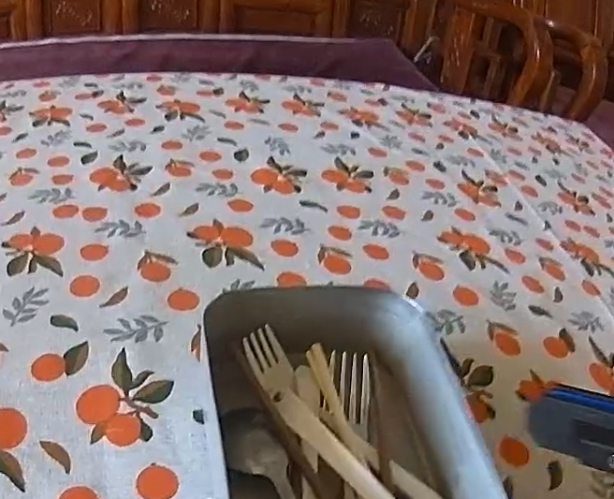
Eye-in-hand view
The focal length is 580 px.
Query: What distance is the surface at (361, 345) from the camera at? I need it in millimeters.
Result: 335mm.
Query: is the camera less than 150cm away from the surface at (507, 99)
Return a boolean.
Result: True
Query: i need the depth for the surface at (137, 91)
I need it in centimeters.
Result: 64.1cm.
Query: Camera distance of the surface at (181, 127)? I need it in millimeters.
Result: 572mm.
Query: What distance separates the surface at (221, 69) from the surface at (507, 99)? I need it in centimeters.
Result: 52.7cm.
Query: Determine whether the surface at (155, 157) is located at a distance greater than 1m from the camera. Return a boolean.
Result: False
